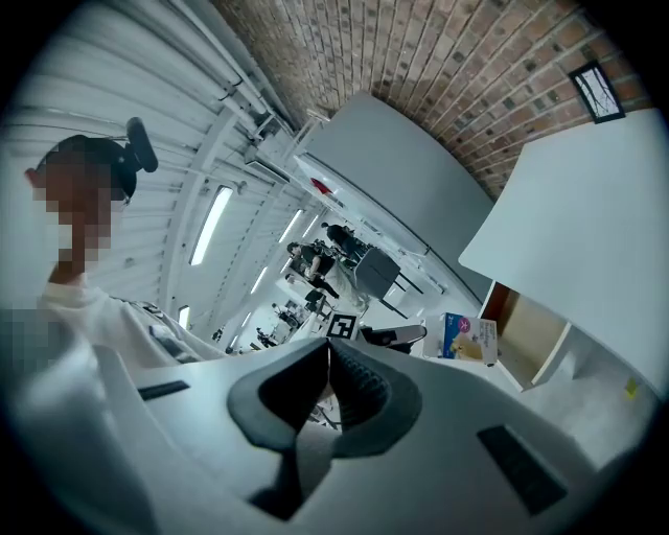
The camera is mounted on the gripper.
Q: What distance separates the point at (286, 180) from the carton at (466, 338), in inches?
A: ~134.1 in.
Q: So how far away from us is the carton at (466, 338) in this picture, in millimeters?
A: ~234 mm.
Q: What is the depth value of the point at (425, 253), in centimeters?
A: ~77.1 cm.
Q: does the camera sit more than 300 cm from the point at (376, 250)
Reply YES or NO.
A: NO.
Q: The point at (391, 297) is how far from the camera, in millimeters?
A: ~2187 mm.
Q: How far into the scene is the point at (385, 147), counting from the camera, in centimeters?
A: ~68.0 cm.
